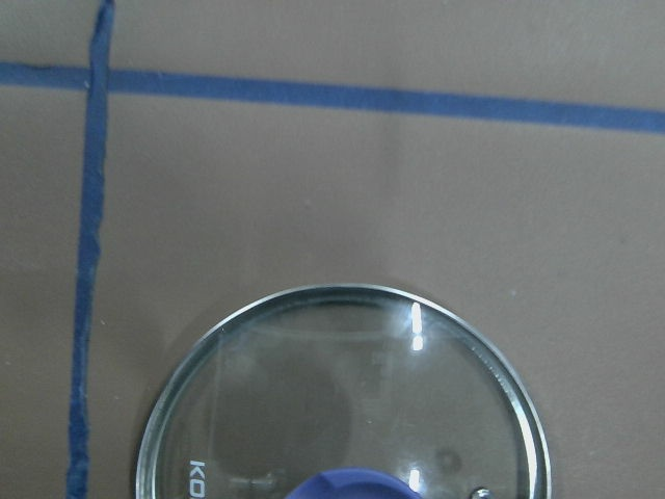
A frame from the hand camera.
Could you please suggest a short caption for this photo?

Glass lid near crossing blue tape lines

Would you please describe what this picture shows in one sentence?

A round, clear glass lid with a metal rim and a blue knob lies on a brownish-grey surface marked with two crossing strips of blue tape.

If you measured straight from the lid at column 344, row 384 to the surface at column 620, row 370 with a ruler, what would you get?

about 12 cm

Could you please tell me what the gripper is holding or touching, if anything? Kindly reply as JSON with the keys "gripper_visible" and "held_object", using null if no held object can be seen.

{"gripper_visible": false, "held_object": null}

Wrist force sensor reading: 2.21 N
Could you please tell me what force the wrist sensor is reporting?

2.21 N

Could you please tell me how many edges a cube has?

A cube has 12 edges.

